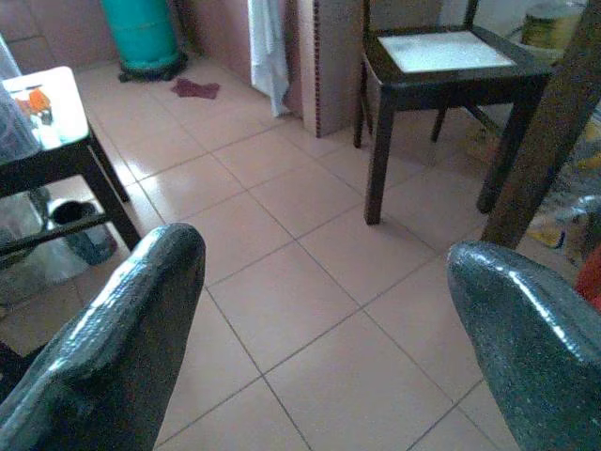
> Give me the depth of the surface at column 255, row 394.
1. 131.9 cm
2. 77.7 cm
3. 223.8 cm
2.
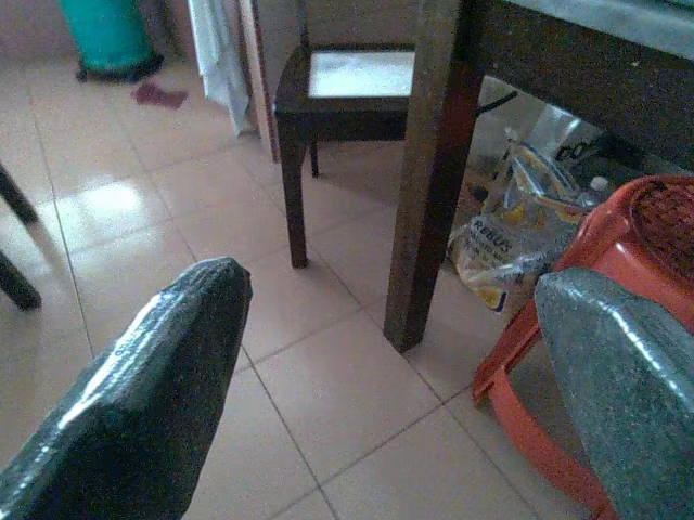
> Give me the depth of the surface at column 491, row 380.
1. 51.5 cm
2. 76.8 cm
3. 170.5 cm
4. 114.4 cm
2.
